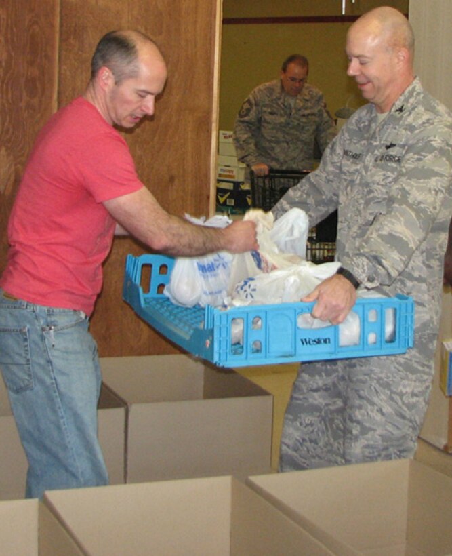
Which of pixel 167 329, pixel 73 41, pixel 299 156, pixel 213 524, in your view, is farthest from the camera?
pixel 299 156

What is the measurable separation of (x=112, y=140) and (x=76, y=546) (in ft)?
3.47

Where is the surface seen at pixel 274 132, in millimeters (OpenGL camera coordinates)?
(365, 1086, -6375)

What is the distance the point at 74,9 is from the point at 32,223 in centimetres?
154

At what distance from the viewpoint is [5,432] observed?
9.27 ft

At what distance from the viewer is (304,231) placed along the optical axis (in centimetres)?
268

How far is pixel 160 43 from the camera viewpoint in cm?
359

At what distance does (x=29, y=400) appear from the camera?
2.26 m

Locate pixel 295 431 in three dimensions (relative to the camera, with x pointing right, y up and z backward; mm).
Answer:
(230, -506, -2812)

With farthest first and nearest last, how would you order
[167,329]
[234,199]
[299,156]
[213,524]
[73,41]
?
[234,199], [299,156], [73,41], [167,329], [213,524]

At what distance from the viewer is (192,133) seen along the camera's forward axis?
12.1 ft

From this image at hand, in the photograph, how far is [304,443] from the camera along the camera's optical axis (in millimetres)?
2805

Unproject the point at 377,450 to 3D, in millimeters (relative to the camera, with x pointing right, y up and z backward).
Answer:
(454, -515, -2549)

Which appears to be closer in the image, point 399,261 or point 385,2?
point 399,261

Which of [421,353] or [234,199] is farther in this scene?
[234,199]

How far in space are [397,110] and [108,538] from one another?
151 cm

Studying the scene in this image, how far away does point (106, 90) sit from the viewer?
230 cm

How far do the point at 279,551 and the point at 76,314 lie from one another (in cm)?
90

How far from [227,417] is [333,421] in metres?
0.47

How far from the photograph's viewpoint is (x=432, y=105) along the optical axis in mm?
2543

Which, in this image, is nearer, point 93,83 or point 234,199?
point 93,83

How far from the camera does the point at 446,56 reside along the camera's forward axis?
12.6 feet

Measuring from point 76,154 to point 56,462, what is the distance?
82cm
